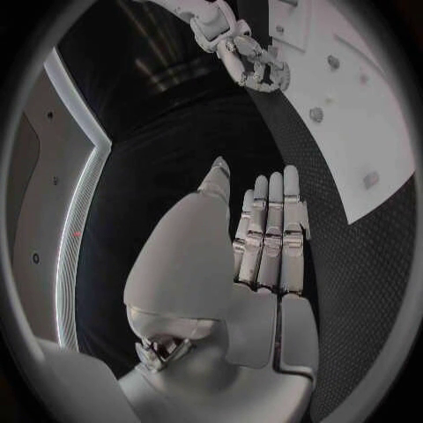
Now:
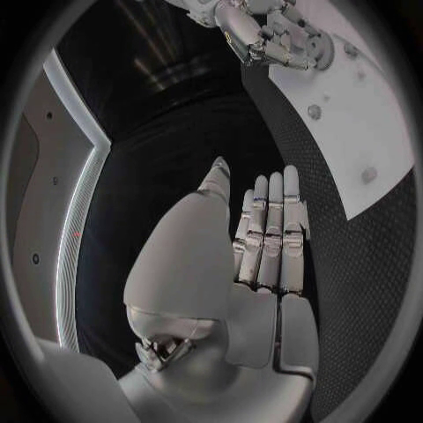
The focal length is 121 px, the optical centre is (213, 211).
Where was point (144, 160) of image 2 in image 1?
[144, 161]
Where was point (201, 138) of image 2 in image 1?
[201, 139]
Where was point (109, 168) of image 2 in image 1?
[110, 169]
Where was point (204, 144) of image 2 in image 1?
[205, 145]
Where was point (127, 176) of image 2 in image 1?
[127, 177]
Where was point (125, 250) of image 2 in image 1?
[126, 251]
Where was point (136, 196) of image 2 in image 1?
[136, 197]
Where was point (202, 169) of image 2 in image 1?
[202, 170]
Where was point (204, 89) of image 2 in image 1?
[205, 89]
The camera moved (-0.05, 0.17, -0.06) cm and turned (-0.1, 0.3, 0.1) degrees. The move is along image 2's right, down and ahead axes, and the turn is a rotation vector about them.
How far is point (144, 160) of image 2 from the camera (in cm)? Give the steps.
In image 1: (144, 161)
Lens distortion: too large to triangulate
Depth by eye: about 100.4 cm
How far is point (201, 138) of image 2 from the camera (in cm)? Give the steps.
In image 1: (201, 139)
Lens distortion: too large to triangulate
Depth by eye: about 90.5 cm
